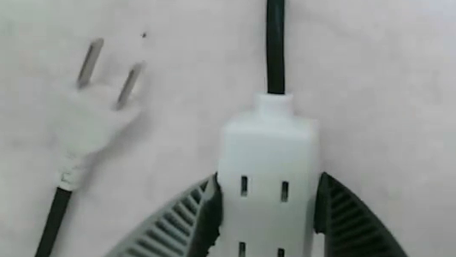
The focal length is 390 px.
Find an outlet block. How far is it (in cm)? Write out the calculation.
Position in the image: (264, 170)
Endpoints: (217, 180), (316, 189)
Size in the image = sqrt((316 - 217)^2 + (189 - 180)^2) = 99 px
Physical size ≈ 3.0 cm
Distance = focal length * physical size / size in the image = 390 * 3.0 / 99 = 11.8 cm
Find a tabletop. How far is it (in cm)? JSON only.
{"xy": [423, 41], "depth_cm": 11.6}
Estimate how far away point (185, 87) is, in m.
0.123
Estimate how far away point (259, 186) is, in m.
0.115
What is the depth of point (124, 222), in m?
0.143
